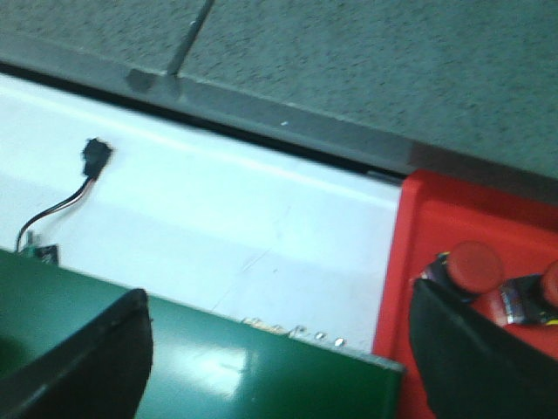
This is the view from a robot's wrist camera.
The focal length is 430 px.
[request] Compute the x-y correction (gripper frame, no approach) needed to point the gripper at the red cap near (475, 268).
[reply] Shift 13.3 cm right and 7.8 cm down.
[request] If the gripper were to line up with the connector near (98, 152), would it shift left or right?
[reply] Pretty sure it's left.
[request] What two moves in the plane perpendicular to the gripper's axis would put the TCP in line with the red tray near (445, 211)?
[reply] Shift 14.9 cm right and 7.8 cm down.
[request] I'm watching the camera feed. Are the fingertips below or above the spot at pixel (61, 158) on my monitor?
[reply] The fingertips appear below the spot at pixel (61, 158) in the picture.
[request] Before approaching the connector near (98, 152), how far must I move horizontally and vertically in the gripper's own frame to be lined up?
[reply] Go 17.2 cm left and 3.0 cm down.
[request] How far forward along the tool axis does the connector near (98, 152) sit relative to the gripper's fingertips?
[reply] Looks like 29.5 cm.
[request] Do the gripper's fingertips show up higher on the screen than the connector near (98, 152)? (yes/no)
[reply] No.
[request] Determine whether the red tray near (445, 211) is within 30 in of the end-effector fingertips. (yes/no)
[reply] yes
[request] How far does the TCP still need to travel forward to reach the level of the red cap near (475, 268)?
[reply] Around 16.5 cm forward.
